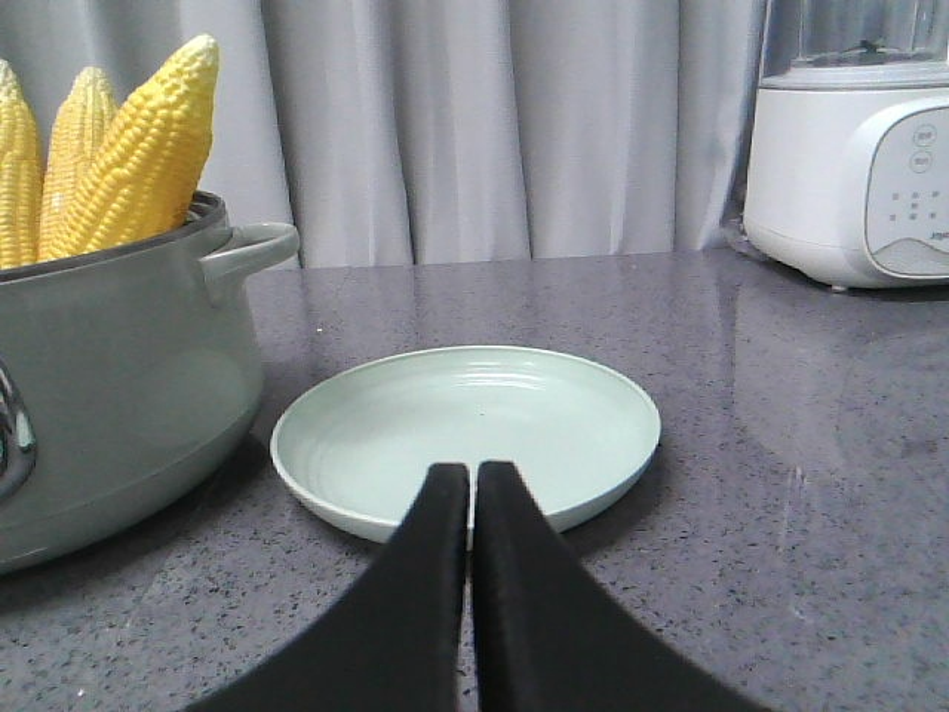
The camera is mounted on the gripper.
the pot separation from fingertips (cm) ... 24.0
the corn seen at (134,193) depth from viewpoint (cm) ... 32.7
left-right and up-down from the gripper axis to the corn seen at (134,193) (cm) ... left: 14.9, up: 1.1
